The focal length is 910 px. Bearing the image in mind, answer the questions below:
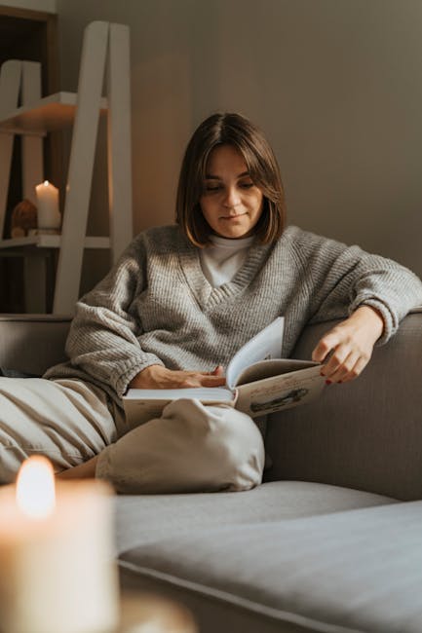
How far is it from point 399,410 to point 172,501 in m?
0.43

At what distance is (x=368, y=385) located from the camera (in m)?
1.55

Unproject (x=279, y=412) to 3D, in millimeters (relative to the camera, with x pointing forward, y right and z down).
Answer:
(1683, 126, 178)

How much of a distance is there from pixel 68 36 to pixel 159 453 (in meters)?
2.29

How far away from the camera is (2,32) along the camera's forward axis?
3434 mm

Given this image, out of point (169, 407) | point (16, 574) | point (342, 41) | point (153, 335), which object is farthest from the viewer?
point (342, 41)

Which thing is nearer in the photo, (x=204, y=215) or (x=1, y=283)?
(x=204, y=215)

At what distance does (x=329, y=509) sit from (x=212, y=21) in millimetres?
1739

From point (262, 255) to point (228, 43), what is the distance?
0.92 metres

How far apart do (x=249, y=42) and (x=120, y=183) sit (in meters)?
0.54

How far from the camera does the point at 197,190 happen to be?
6.19 feet

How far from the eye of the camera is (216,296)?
1.84 metres

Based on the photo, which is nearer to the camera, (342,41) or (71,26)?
(342,41)

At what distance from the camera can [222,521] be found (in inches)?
45.9

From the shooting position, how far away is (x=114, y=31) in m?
2.63

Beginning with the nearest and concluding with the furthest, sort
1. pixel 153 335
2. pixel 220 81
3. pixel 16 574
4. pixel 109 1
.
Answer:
pixel 16 574
pixel 153 335
pixel 220 81
pixel 109 1

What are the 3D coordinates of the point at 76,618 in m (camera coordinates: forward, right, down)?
(0.41, -0.06, 0.13)

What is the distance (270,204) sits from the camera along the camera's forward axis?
6.14ft

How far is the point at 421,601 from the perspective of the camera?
790 mm

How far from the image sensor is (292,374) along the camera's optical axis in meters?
1.39

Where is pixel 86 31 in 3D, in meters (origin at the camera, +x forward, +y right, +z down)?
(2.59, -0.36, -0.81)

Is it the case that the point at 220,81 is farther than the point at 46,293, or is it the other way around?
the point at 46,293

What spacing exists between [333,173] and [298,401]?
0.89 meters
